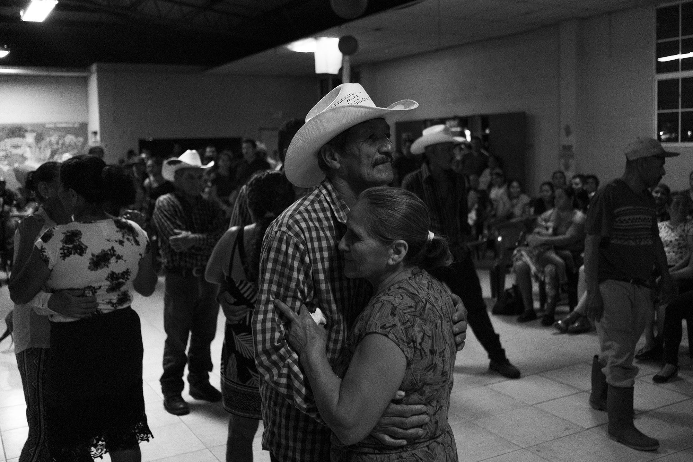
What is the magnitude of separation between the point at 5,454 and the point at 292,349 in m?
2.74

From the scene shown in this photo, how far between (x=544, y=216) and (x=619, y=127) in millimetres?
3532

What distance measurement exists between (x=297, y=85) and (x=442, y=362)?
1638 cm

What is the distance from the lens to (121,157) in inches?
611

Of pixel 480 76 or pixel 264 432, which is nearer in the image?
pixel 264 432

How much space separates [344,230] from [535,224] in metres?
6.06

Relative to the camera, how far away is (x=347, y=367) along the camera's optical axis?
155 centimetres

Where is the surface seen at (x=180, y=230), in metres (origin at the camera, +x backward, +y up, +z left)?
(-4.22, 0.00, 1.06)

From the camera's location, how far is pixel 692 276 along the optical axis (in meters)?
4.95

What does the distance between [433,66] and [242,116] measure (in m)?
5.79

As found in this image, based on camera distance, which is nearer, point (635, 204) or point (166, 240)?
point (635, 204)

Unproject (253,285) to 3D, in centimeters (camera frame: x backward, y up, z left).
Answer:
(-281, -23, 40)

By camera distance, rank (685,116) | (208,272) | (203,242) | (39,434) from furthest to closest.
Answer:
(685,116) → (203,242) → (208,272) → (39,434)

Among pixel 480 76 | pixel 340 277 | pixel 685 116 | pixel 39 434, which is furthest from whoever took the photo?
pixel 480 76

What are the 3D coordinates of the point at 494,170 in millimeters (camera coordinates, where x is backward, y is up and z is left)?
(-10758, 994, -2419)

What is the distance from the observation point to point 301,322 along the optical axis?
4.99 ft

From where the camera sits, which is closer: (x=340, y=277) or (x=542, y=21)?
(x=340, y=277)

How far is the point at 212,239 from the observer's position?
4234 mm

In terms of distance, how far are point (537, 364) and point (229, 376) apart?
288 cm

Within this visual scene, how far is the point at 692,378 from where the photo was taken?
4.48 metres

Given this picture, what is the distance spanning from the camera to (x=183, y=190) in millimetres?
4324

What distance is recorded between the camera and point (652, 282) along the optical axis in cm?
381

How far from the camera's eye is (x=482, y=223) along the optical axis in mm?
9406
